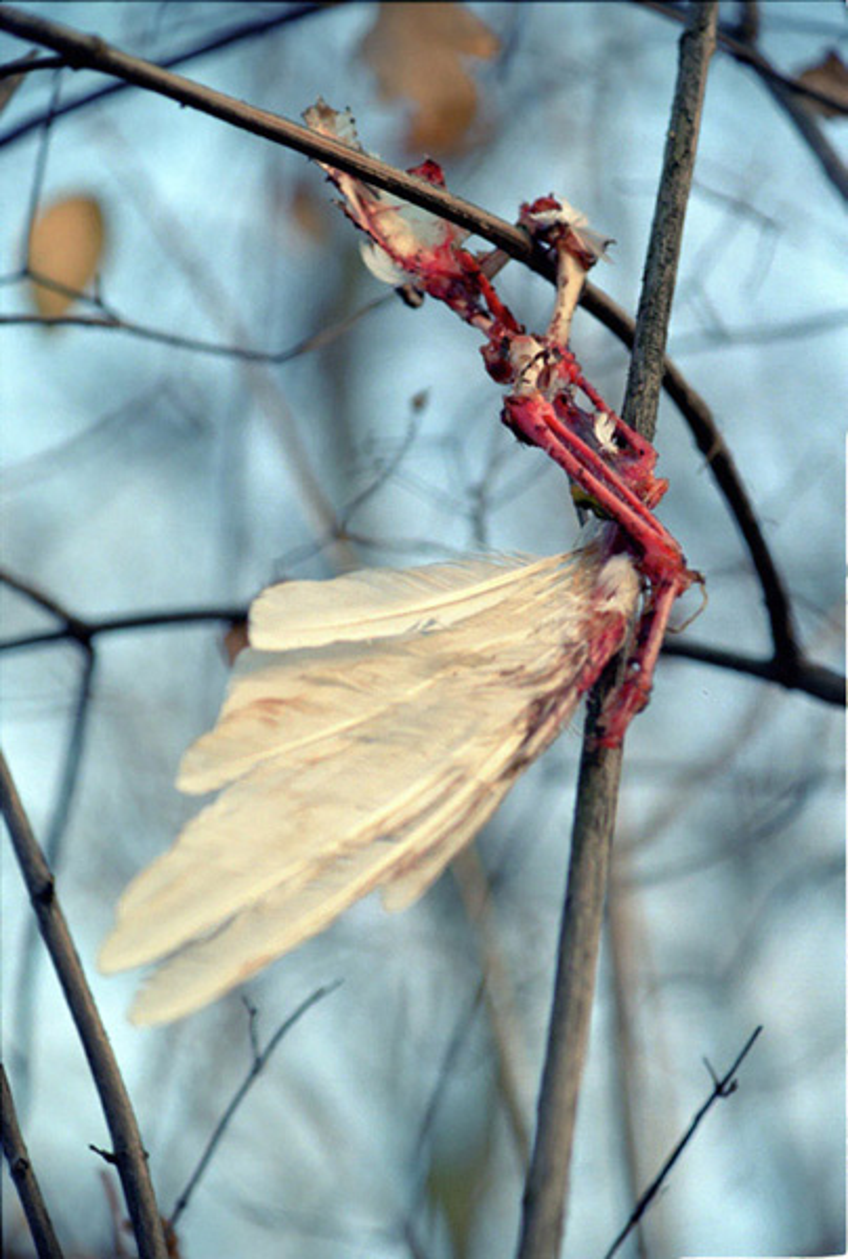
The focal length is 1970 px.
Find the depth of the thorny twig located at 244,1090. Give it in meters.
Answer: Approximately 0.559 metres
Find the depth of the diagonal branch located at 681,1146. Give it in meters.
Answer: Approximately 0.463 metres
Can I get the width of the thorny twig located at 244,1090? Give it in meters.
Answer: Approximately 0.003 metres
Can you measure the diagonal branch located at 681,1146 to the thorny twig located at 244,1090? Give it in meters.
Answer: Approximately 0.148 metres
